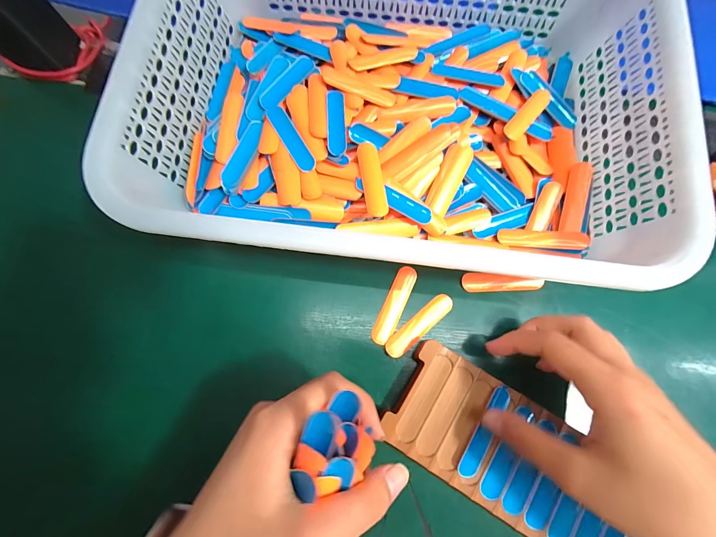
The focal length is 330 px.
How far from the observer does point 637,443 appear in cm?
15.0

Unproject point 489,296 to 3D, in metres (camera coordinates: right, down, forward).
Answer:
(0.104, 0.022, 0.259)

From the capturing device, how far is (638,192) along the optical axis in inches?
8.66

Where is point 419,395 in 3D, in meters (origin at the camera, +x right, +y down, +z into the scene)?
(0.043, 0.088, 0.226)

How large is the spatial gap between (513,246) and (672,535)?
6.86 inches

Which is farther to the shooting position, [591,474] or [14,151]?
[14,151]

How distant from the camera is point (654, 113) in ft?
0.72

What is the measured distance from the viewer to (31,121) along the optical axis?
33.5 centimetres

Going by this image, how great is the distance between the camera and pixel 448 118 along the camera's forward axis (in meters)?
0.27

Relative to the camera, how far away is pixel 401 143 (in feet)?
0.84

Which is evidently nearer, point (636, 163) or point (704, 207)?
point (704, 207)

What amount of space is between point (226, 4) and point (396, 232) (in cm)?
24.8

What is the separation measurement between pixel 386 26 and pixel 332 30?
5.0cm

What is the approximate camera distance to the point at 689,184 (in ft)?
0.63

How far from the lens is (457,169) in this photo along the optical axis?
262 millimetres

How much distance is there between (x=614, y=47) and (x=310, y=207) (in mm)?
269

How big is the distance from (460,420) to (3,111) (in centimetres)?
49.3

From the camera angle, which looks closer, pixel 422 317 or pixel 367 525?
pixel 367 525

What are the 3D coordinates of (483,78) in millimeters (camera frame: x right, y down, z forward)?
(110, -166, 284)

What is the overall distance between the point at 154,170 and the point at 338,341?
8.97 inches

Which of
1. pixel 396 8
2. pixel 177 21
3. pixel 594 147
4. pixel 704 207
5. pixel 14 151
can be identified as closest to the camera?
pixel 704 207

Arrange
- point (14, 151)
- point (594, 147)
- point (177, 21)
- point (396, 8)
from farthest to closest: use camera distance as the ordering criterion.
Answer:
point (14, 151) → point (396, 8) → point (594, 147) → point (177, 21)

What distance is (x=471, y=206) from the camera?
0.26 m
